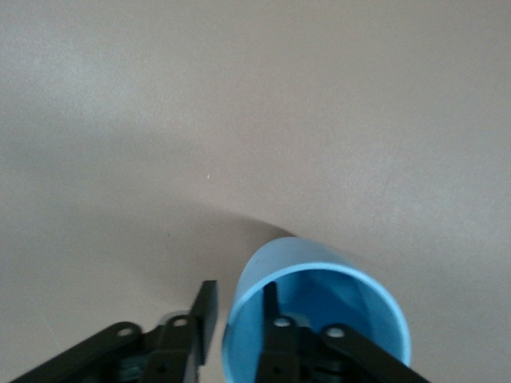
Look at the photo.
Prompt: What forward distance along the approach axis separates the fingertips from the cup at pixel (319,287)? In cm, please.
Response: 4.6 cm

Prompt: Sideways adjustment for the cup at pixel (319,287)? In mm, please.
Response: Right 52 mm

